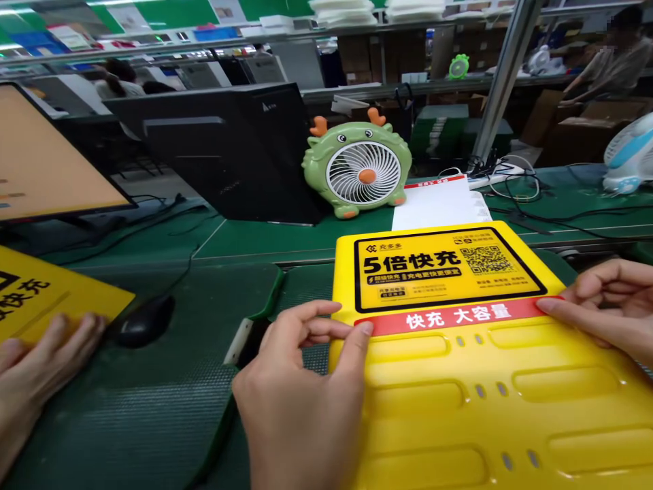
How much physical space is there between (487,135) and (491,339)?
74.6 cm

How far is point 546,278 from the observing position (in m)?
0.171

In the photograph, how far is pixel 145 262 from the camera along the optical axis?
2.021ft

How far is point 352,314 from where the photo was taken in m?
0.205

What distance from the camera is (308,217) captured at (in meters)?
0.596

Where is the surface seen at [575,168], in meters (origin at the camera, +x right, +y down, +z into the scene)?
(0.883, -0.370, 0.589)

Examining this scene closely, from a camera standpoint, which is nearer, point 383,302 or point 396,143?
point 383,302

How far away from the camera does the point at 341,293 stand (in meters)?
0.231

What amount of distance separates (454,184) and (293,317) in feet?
2.075

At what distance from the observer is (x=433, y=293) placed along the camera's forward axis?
7.68 inches

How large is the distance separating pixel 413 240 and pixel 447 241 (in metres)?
0.042

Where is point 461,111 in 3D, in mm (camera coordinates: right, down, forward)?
(1084, -1458, 1566)

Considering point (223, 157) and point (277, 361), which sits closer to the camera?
point (277, 361)

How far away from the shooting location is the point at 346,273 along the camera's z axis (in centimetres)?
24.7

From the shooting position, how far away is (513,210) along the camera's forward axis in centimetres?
46.2

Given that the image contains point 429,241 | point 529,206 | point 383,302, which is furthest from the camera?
point 529,206

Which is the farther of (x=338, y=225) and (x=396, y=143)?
(x=338, y=225)

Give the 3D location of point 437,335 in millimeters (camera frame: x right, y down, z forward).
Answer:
(89, 100, 164)

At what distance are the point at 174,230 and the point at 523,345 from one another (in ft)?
2.676

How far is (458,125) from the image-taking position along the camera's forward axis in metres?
1.555

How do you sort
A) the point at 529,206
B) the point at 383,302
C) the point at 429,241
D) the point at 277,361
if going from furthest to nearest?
the point at 529,206 → the point at 429,241 → the point at 383,302 → the point at 277,361

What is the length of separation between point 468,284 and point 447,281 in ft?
0.066

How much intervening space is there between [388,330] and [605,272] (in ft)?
0.594
